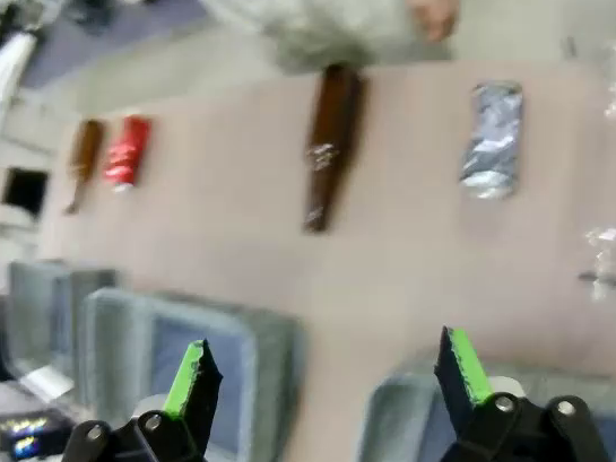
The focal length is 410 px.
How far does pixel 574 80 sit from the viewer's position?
1.169ft

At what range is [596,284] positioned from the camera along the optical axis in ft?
1.025

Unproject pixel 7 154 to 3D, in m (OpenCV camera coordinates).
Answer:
(-1.389, -0.369, 1.516)

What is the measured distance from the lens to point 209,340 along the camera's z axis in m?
0.469

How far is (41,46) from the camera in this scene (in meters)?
2.557

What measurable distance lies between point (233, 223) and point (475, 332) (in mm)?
315

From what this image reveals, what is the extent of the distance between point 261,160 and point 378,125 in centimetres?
15.3

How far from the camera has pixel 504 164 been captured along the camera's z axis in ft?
1.162

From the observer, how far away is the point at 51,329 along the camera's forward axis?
2.164 feet

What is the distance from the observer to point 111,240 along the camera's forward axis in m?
0.629

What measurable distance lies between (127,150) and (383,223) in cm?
40.2

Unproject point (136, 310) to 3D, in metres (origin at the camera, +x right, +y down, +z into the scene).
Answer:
(-0.230, 0.104, 0.509)

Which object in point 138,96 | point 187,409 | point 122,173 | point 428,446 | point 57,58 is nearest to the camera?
point 187,409

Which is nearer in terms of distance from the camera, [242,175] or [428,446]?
[428,446]

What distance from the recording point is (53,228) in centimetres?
72.0

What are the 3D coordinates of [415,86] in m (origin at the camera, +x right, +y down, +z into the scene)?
(0.125, -0.171, 0.452)

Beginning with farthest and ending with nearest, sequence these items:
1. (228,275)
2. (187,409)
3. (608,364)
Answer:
(228,275) → (608,364) → (187,409)

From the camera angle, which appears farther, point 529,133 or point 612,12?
point 612,12

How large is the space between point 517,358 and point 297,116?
0.375m

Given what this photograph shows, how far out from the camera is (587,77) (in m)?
0.349

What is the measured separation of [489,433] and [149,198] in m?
0.598

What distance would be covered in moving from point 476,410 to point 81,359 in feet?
1.834
